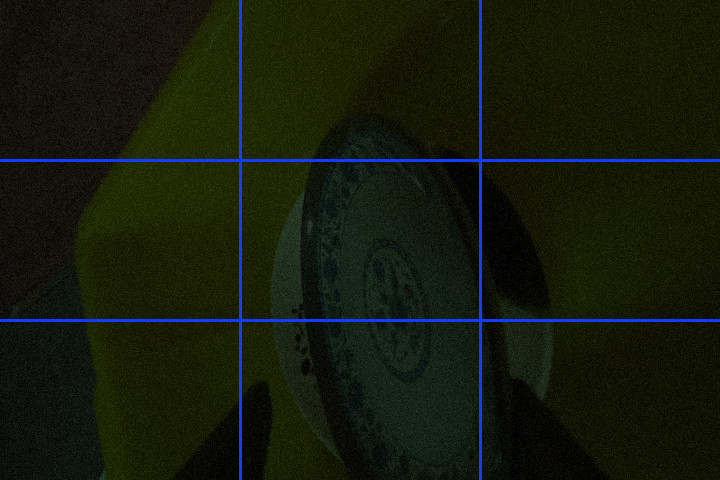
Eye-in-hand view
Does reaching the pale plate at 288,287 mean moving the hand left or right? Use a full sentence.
The pale plate at 288,287 lies to the gripper's left.
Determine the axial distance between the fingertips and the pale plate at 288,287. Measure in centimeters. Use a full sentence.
Ignoring sideways offset, the pale plate at 288,287 is ahead of the fingertips along the gripper's pointing direction by 8.6 cm.
